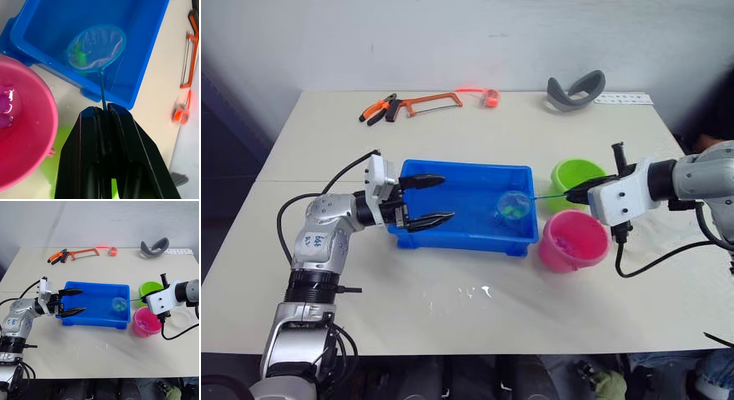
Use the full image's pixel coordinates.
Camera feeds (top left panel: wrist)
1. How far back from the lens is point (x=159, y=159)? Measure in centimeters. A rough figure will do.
6 centimeters
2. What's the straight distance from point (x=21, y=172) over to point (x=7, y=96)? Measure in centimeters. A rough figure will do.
9 centimeters
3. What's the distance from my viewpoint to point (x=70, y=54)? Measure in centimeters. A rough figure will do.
18 centimeters
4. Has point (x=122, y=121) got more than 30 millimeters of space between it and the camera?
yes
